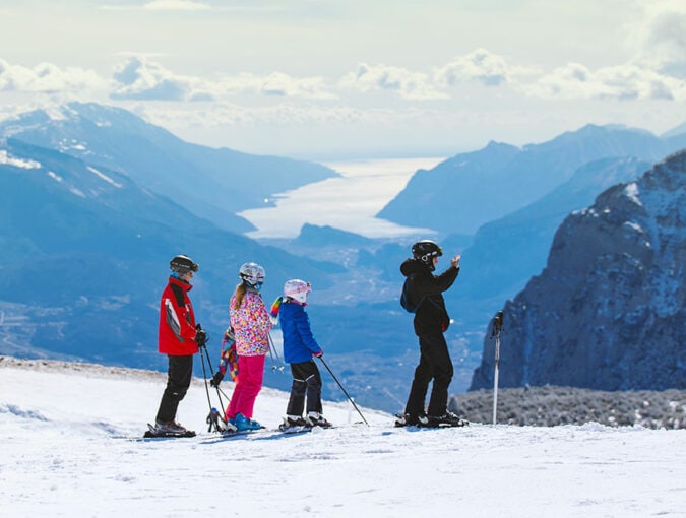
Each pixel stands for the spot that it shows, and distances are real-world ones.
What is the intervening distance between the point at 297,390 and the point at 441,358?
8.11ft

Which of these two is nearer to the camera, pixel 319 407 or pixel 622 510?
pixel 622 510

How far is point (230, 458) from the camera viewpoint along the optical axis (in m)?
12.3

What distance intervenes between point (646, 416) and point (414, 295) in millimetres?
16574

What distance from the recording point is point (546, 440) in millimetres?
12594

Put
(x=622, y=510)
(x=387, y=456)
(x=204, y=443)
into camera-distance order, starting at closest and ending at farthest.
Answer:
(x=622, y=510)
(x=387, y=456)
(x=204, y=443)

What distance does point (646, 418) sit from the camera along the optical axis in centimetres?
2722

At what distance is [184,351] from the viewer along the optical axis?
14.5 m

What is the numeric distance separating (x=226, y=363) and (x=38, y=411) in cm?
652

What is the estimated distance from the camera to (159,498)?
9766 millimetres

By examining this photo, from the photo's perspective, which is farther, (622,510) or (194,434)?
(194,434)

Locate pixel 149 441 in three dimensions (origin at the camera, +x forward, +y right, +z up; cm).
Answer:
(1476, -313, -295)

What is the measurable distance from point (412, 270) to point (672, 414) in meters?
17.0

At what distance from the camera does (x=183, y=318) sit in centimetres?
1425

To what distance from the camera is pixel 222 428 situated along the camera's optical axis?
15102 millimetres

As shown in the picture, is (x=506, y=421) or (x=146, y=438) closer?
(x=146, y=438)

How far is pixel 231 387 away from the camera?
2911cm

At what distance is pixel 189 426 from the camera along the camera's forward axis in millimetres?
21891

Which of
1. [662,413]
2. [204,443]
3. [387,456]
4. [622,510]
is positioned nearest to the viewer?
[622,510]

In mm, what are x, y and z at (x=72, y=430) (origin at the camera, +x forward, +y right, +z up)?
(18969, -5626, -3564)

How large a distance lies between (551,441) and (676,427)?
1529 centimetres

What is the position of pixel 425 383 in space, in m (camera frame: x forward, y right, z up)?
(13.99, 1.26, -1.91)

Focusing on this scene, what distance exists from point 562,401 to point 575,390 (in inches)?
214
